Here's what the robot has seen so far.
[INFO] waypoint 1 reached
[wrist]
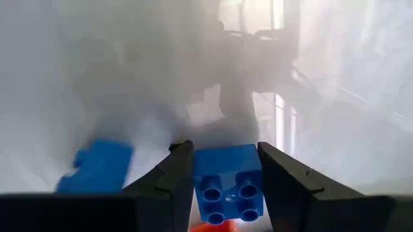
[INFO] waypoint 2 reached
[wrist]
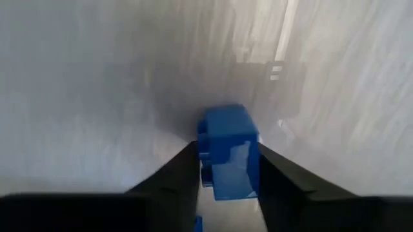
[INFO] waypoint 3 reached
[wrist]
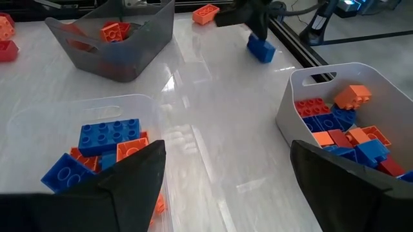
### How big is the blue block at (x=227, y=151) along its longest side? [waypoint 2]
44 millimeters

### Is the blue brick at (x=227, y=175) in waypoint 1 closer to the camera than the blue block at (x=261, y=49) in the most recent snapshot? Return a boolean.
true

